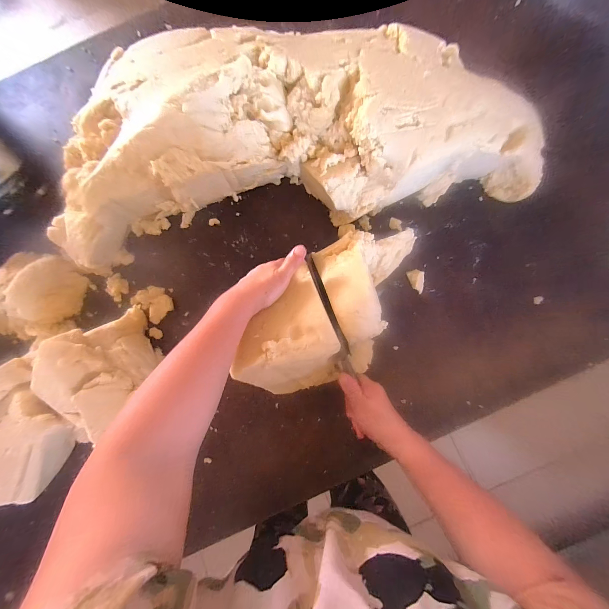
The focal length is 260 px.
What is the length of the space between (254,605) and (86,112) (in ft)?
2.227

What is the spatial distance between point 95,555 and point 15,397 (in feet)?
1.457

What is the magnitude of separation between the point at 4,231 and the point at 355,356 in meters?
0.902

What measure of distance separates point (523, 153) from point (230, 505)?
32.13 inches

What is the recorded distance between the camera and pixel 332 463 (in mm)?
484

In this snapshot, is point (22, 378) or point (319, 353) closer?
point (319, 353)

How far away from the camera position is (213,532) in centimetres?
47.4

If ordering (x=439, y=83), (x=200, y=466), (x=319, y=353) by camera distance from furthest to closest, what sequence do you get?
1. (x=200, y=466)
2. (x=439, y=83)
3. (x=319, y=353)

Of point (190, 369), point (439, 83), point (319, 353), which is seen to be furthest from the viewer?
point (439, 83)

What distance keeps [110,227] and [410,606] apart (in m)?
0.664

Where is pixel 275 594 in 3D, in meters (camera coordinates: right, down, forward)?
(-0.023, 0.234, 0.212)

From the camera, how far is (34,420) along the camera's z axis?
0.425 metres

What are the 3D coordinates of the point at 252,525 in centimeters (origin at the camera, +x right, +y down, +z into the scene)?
(-9.4, 39.9, 47.5)

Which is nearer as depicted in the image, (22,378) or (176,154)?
(176,154)

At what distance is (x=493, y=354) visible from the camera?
0.491 meters

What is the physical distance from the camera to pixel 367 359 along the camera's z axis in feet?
1.554

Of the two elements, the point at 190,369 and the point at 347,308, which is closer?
the point at 190,369

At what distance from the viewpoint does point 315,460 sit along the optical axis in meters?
0.491

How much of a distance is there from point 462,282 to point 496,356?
0.490ft

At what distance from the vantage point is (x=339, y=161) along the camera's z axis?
439mm

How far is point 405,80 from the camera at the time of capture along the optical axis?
1.352 ft

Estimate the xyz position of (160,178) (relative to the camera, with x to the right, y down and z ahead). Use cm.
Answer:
(-22.8, -20.0, 41.7)

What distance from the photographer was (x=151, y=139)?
38.7 centimetres
